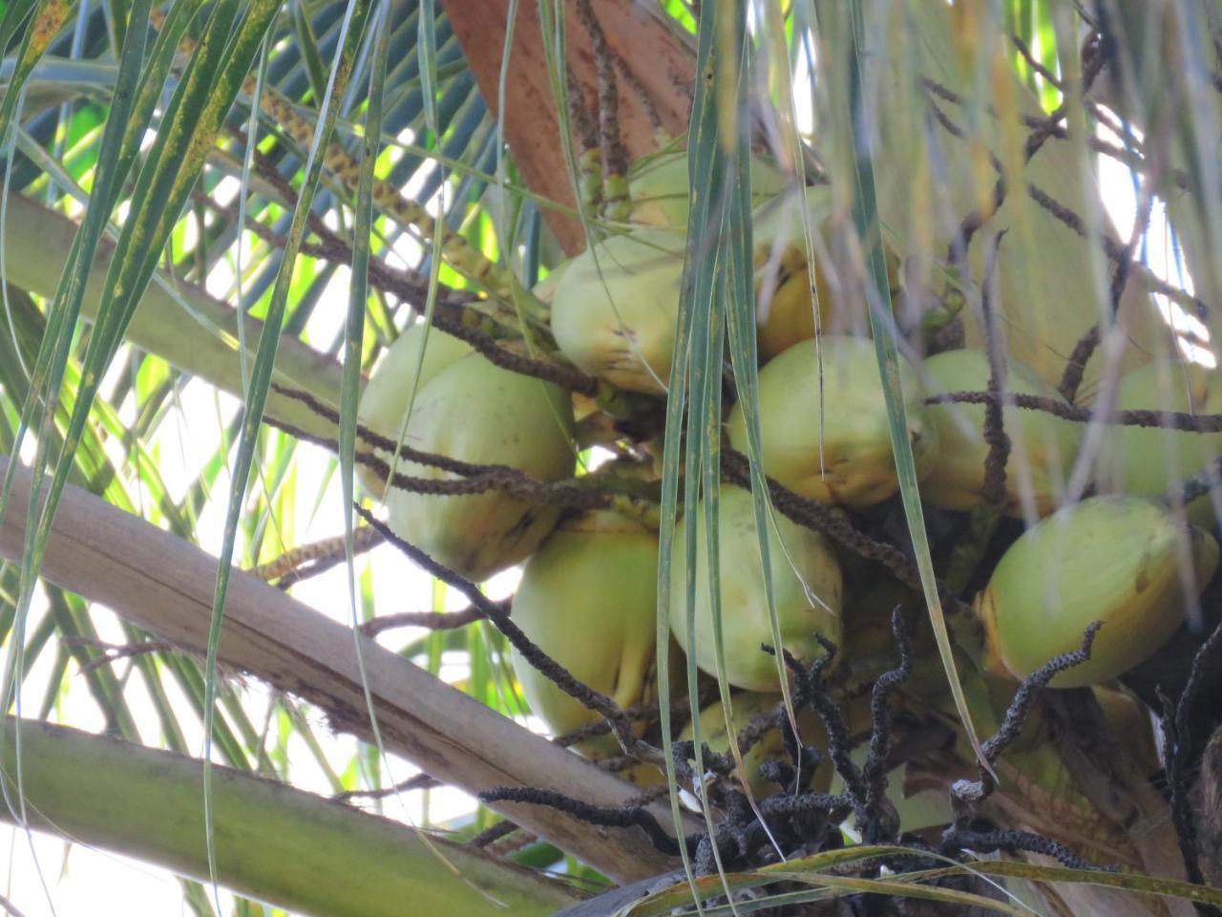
Measured end to end, the yellowing coconut located at column 592, row 619 is approximately 23 cm.
The picture puts the yellowing coconut located at column 592, row 619 at a depth of 200 cm.
A gripper closing on the bumpy brown stalk located at column 382, row 190 needs an opening of about 3 cm.
For the yellowing coconut located at column 592, row 619, the width is 14 cm.
Measured from the camera, the bumpy brown stalk located at column 382, row 190 is 188 cm away.
